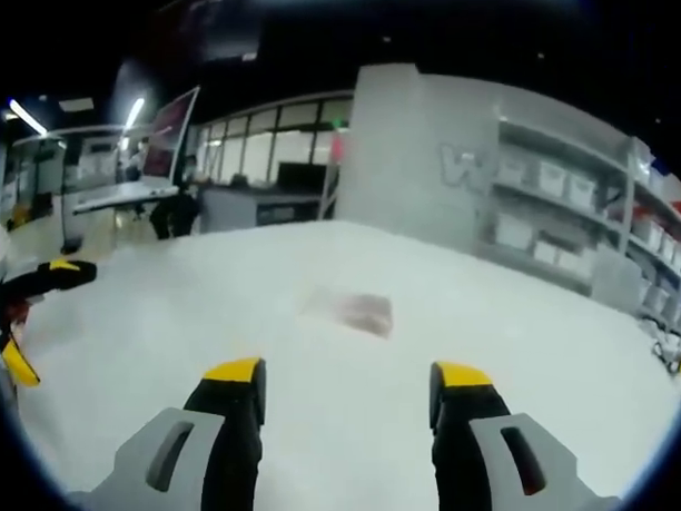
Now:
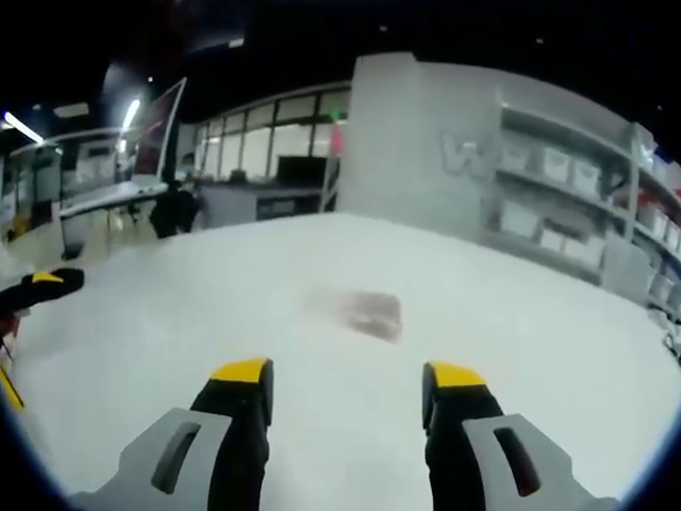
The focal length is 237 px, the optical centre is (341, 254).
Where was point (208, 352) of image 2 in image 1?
[219, 341]
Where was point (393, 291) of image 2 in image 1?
[386, 293]
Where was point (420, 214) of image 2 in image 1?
[416, 224]
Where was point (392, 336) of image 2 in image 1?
[384, 334]
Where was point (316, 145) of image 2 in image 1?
[317, 152]
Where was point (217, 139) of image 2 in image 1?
[219, 142]
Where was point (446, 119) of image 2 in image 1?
[446, 131]
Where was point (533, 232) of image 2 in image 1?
[528, 244]
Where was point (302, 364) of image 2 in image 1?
[303, 354]
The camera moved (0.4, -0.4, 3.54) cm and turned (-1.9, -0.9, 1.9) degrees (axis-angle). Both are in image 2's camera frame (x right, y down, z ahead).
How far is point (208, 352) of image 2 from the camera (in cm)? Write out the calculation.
Match in image 1: (219, 341)
Lens distortion: too large to triangulate
Estimated depth ≈ 19.3 cm
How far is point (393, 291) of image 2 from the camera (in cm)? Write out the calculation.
Match in image 1: (386, 293)
Lens distortion: small
With the camera's turn undone = (386, 293) rotated by (1.9, 0.9, -1.9) degrees = (391, 284)
Parallax in y = 284 − 291 = -7 px, too small to triangulate
Estimated depth ≈ 38.2 cm
